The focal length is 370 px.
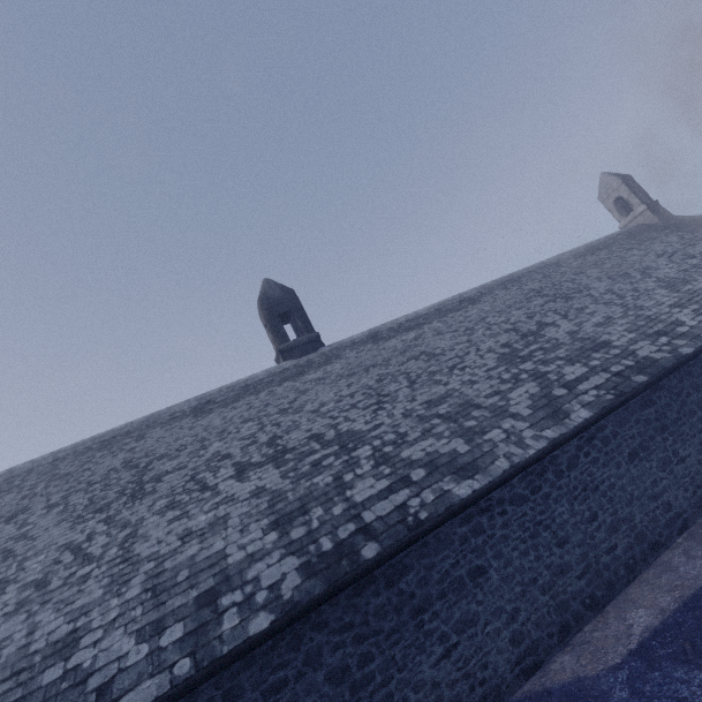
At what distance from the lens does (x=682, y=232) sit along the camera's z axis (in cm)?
1889

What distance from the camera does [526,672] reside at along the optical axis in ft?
20.6

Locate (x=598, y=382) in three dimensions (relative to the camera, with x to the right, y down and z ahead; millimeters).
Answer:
(6366, 810, 9405)

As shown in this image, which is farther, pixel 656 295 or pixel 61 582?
pixel 656 295

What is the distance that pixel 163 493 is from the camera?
29.6 ft

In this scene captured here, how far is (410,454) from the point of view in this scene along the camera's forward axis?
8.45 m

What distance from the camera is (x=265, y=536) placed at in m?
7.23

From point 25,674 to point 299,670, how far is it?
168 inches

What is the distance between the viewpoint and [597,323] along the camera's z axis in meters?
12.1

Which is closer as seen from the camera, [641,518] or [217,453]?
[641,518]

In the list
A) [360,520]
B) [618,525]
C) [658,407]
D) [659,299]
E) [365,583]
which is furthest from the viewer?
[659,299]

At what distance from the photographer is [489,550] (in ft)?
22.8

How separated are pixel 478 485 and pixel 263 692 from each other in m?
4.83

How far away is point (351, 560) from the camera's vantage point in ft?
21.0

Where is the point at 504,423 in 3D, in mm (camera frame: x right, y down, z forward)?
(3653, 1739, 8758)

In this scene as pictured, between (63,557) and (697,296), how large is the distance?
63.6ft

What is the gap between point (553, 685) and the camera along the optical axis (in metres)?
5.88

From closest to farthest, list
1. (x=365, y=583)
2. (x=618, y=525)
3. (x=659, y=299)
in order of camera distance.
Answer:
(x=365, y=583)
(x=618, y=525)
(x=659, y=299)

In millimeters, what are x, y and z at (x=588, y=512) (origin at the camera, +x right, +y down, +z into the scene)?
(4912, 3345, 7603)

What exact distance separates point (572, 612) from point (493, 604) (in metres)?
1.56

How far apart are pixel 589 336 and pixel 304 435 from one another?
30.5 ft

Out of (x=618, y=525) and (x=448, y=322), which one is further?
(x=448, y=322)

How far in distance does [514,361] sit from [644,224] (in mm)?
18109
